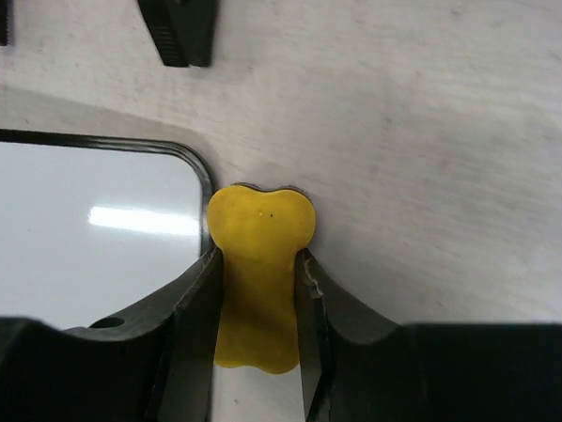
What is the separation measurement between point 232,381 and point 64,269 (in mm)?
131

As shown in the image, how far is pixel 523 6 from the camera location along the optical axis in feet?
0.37

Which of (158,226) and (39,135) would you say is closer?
(158,226)

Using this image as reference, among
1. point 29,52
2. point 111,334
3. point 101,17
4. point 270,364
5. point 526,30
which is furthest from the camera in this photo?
point 29,52

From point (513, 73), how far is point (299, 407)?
6.16 inches

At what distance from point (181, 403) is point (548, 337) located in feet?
0.23

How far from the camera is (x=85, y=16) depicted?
18.9 cm

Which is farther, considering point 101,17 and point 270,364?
point 101,17

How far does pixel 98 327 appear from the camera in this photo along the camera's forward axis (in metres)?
0.07

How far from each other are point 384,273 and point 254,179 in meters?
0.07

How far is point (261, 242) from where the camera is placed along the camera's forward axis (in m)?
0.13

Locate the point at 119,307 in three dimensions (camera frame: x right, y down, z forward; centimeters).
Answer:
(-9.3, 5.6, 21.0)

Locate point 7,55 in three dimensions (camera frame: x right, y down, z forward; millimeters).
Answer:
(-167, -95, 221)

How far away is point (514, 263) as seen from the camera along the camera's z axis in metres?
0.12

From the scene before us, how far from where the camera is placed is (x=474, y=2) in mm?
117

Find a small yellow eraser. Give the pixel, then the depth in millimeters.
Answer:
(257, 277), 136 millimeters

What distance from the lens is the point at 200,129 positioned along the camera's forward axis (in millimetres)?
168

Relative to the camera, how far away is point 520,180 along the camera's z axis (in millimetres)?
118
